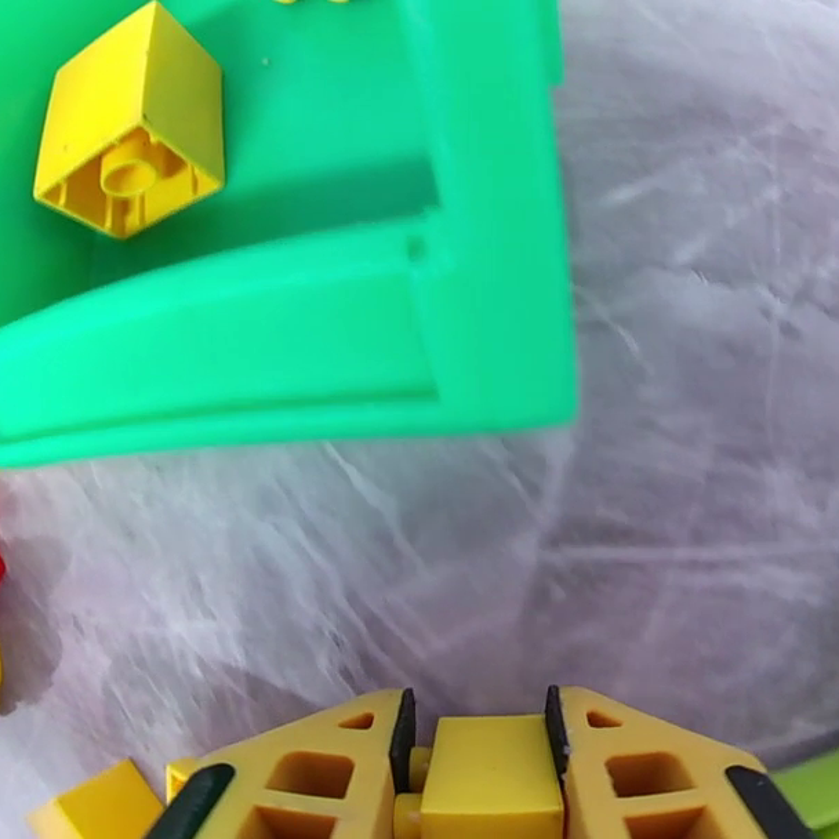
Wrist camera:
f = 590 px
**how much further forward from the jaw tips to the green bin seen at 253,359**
Around 0.5 cm to go.

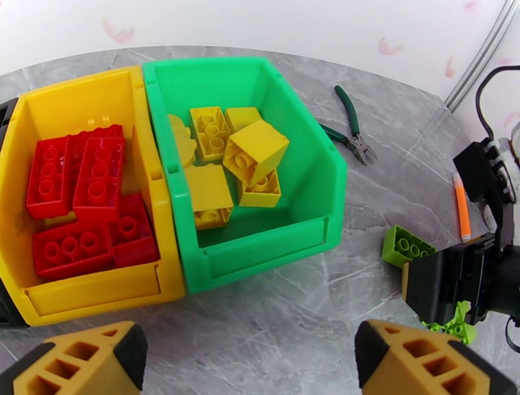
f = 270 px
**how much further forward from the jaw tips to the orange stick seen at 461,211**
Around 20.6 cm to go.

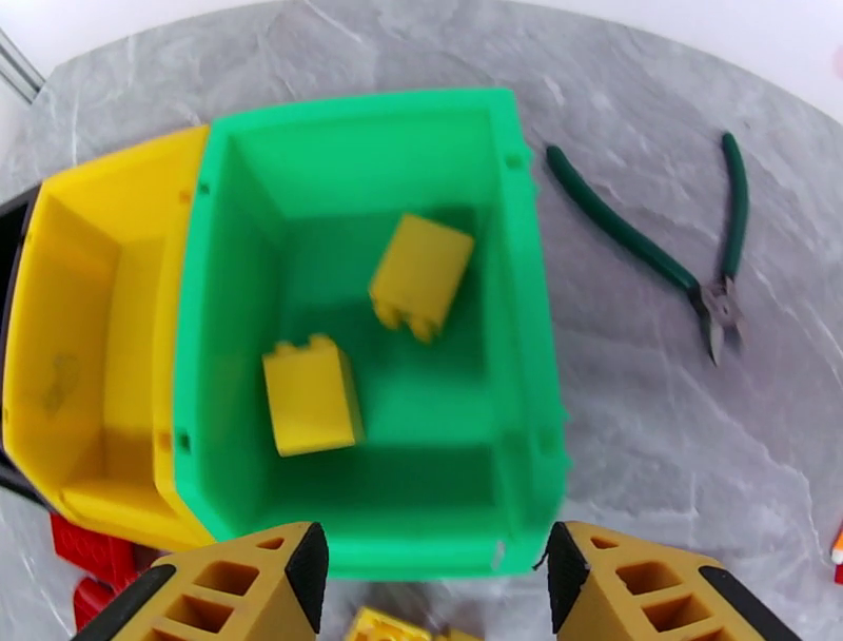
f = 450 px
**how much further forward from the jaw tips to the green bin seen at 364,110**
Around 11.0 cm to go.

